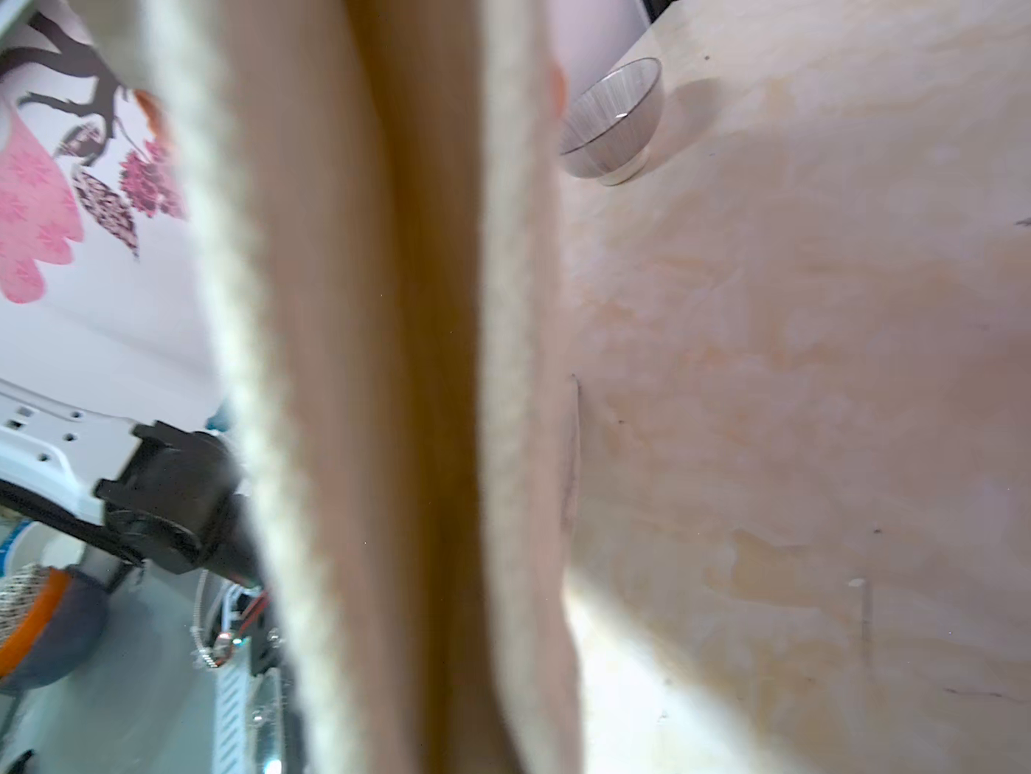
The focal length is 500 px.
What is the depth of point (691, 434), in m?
0.27
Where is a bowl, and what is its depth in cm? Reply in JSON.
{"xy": [597, 158], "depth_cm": 43.2}
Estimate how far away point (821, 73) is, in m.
0.38
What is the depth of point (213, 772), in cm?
35.9
